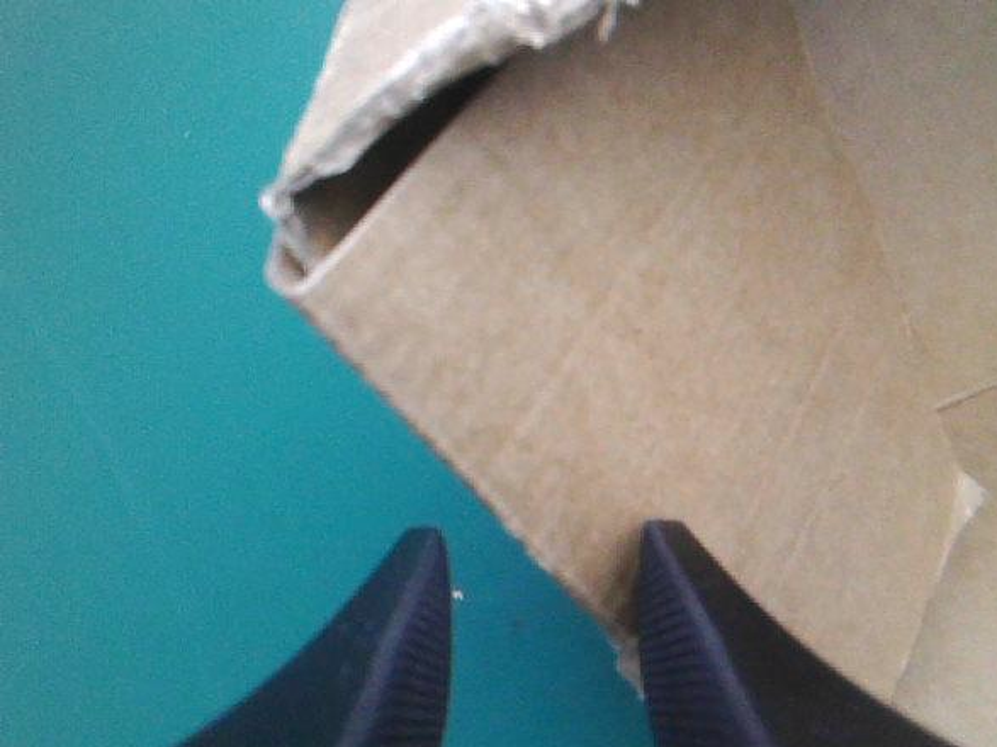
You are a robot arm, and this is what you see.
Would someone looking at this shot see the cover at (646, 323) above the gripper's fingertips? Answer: yes
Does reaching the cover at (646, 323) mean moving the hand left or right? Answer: right
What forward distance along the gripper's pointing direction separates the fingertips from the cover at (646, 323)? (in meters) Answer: 0.028
